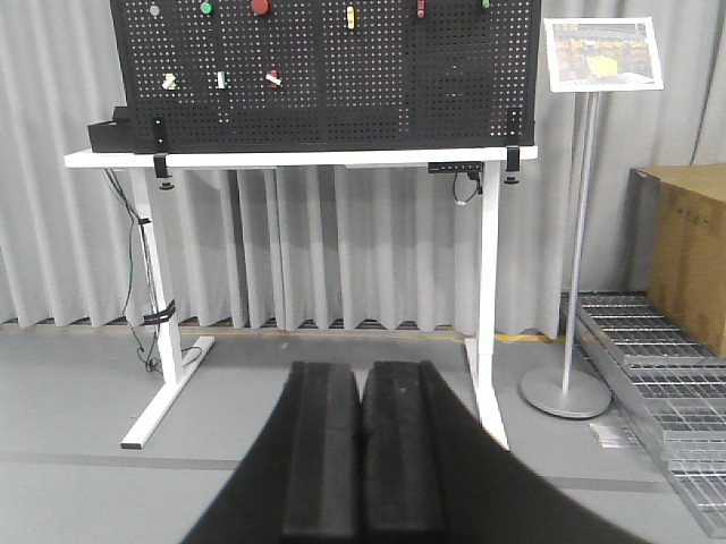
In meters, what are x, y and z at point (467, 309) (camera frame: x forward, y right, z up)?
(2.216, 0.419, -0.222)

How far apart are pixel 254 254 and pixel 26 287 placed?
1.017m

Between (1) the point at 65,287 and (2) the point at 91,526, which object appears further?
(1) the point at 65,287

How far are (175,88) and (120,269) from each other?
114.9 cm

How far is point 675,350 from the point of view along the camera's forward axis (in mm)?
1712

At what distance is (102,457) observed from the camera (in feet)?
5.254

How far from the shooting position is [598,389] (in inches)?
71.88

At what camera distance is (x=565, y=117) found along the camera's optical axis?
6.377ft

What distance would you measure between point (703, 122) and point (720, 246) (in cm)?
72.5

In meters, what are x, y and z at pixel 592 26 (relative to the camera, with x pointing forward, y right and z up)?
(1.506, 0.615, 0.606)

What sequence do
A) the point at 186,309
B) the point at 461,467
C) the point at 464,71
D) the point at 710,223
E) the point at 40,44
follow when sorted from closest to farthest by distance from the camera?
1. the point at 461,467
2. the point at 464,71
3. the point at 710,223
4. the point at 40,44
5. the point at 186,309

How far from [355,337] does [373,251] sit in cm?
36.5

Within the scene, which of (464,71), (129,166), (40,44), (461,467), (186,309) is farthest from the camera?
(186,309)

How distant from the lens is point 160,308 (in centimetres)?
182.2

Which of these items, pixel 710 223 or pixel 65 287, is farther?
pixel 65 287

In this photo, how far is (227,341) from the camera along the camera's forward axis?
2279 millimetres

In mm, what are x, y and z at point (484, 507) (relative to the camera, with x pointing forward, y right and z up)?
(71, 16, -32)

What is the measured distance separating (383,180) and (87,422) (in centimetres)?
126.7

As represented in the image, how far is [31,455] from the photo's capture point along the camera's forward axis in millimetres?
1618

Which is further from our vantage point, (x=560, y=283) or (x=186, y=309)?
(x=186, y=309)

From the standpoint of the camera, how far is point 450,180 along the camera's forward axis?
207.1cm

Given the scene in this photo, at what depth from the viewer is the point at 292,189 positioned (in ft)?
6.979

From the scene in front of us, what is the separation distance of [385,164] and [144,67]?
62.2 centimetres
